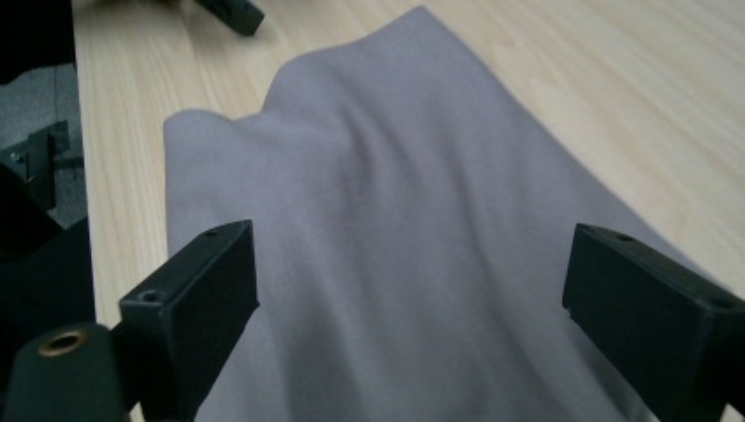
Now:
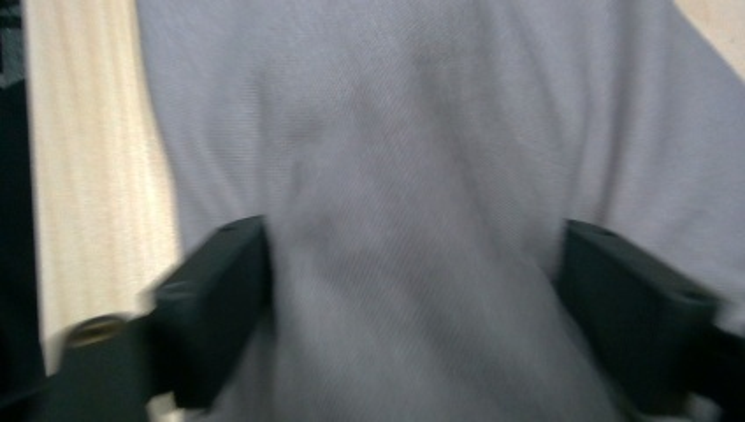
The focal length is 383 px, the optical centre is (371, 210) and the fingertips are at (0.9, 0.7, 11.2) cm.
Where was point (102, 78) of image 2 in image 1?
[134, 220]
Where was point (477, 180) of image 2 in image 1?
[366, 249]
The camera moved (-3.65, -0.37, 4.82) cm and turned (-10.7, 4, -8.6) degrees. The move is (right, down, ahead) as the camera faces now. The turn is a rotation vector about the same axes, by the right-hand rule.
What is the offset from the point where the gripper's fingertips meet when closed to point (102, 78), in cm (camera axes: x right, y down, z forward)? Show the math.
Match in image 1: (134, 220)
Lens distortion: small
With the camera's turn undone = (134, 220) rotated by (10.7, -4, 8.6) degrees = (96, 106)
Shift in y = 106 - 78 = 28 px
Pixels from centre = 106 - 210 = -104 px
Depth = (focal length * move down - pixels from centre * move ahead) / shift = (383 * (-0.37) - (-104) * 4.82) / 28 = (-141.71 - (-501.28)) / 28 = 359.57 / 28 = 12.8 cm
Right of the camera = (x - centre x) * depth / focal length = (102 - 371) * 12.8 / 383 = -9.0 cm
Down from the camera = (y - centre y) * depth / focal length = (78 - 210) * 12.8 / 383 = -4.4 cm
Offset = (right, down, depth) - fingertips = (-9.0, -4.4, 12.8) - (0.9, 0.7, 11.2) = (-9.9, -5.1, 1.6) cm
Between the fingers? no
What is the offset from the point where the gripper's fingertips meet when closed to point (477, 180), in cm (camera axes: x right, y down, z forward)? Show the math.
Match in image 1: (366, 249)
Lens distortion: small
With the camera's turn undone = (366, 249) rotated by (10.7, -4, 8.6) degrees = (339, 174)
Shift in x = 339 - 477 = -138 px
Pixels from centre = 339 - 371 = -32 px
Depth = (focal length * move right - pixels from centre * move ahead) / shift = (383 * (-3.65) - (-32) * 4.82) / (-138) = (-1397.95 - (-154.24)) / (-138) = -1243.71 / (-138) = 9.0 cm
Right of the camera = (x - centre x) * depth / focal length = (477 - 371) * 9.0 / 383 = 2.5 cm
Down from the camera = (y - centre y) * depth / focal length = (180 - 210) * 9.0 / 383 = -0.7 cm
Offset = (right, down, depth) - fingertips = (2.5, -0.7, 9.0) - (0.9, 0.7, 11.2) = (1.6, -1.4, -2.2) cm
Between the fingers? no
